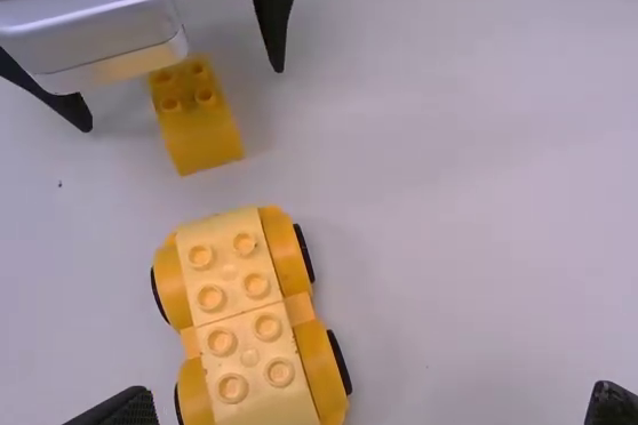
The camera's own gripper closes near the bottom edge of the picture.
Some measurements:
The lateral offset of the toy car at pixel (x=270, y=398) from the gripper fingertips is 3 cm to the left.
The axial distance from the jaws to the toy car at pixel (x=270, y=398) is 4 cm.
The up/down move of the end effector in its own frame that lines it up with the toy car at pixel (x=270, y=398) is 4 cm down.
